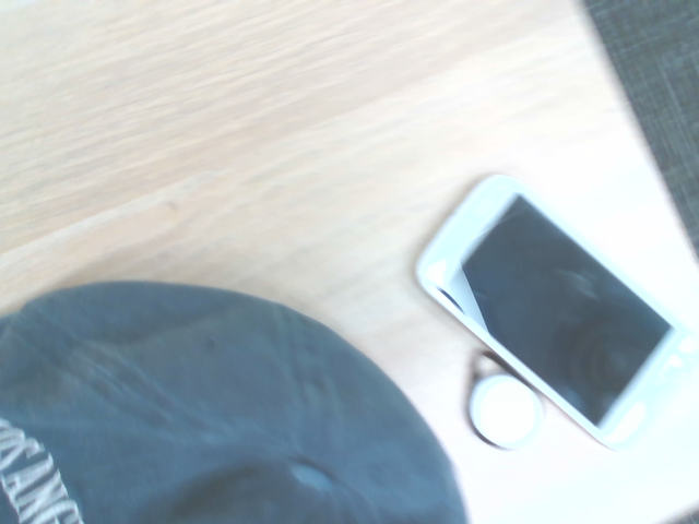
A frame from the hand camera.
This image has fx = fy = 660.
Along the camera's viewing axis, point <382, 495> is 253 millimetres out.
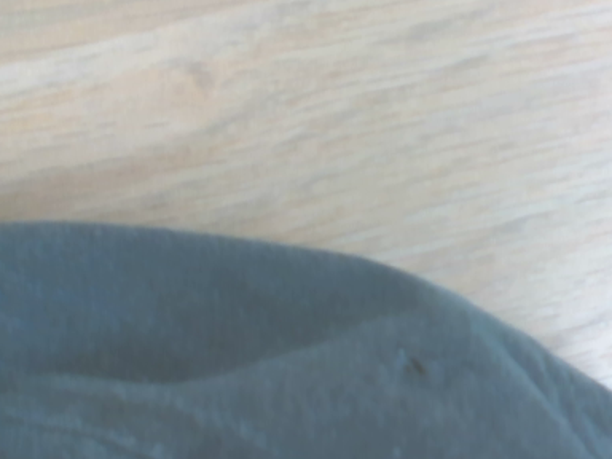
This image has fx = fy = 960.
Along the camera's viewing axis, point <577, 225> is 178 millimetres out.
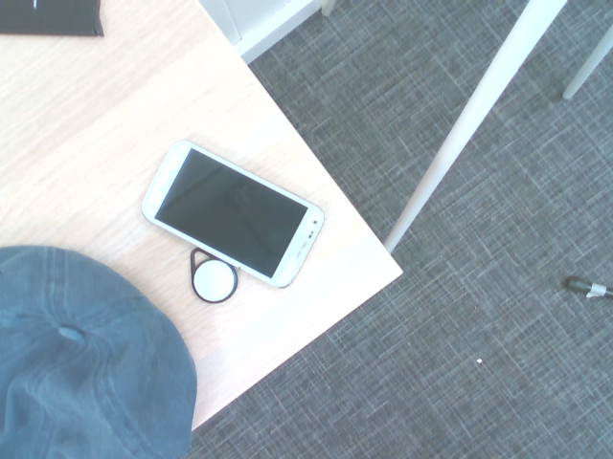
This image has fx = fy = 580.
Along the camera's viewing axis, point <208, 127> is 442 millimetres out.
